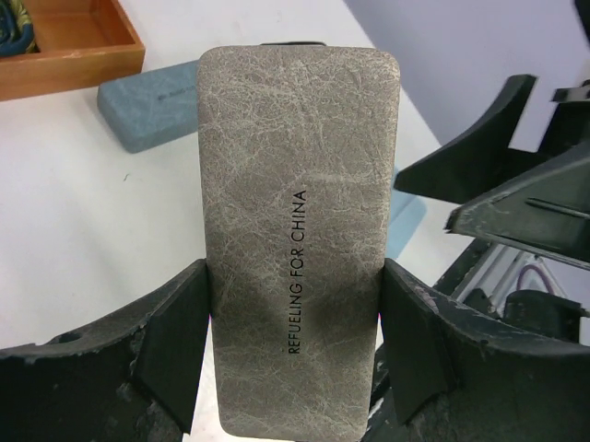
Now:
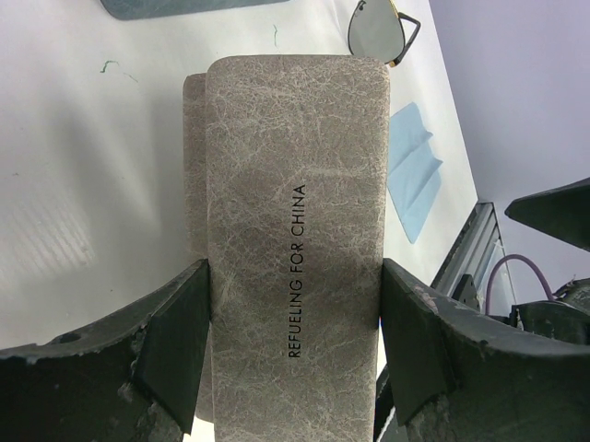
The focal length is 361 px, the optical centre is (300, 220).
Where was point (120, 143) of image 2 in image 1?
[133, 213]
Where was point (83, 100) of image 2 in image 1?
[115, 195]
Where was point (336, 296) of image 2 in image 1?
moved
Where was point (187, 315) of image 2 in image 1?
on the gripper
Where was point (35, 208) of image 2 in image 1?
[91, 247]
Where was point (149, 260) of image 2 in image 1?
[150, 272]
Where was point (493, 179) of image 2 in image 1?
hidden
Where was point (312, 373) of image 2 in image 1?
moved
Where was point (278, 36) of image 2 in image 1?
hidden
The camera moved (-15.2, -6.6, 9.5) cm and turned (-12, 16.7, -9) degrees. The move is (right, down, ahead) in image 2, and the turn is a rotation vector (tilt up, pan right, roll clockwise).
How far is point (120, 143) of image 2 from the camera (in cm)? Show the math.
Same point in image 1: (133, 213)
Lens distortion: small
Without the rotation = (133, 213) rotated by (12, -16.7, 9) degrees = (-19, 83)
Disparity in x = -19 - 120 = -139 px
Pixels from centre = -19 - 300 = -319 px
Depth = (focal length · move right - pixels from centre · move ahead) / disparity = (361 · (-15.2) - (-319) · 9.5) / (-139) = (-5487.2 - (-3030.5)) / (-139) = -2456.7 / (-139) = 17.7 cm
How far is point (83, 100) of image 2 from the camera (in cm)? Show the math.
Same point in image 1: (115, 195)
Lens distortion: small
Without the rotation = (115, 195) rotated by (12, -16.7, 9) degrees = (-47, 53)
Disparity in x = -47 - 83 = -130 px
Pixels from centre = -47 - 300 = -347 px
Depth = (focal length · move right - pixels from centre · move ahead) / disparity = (361 · (-15.2) - (-347) · 9.5) / (-130) = (-5487.2 - (-3296.5)) / (-130) = -2190.7 / (-130) = 16.9 cm
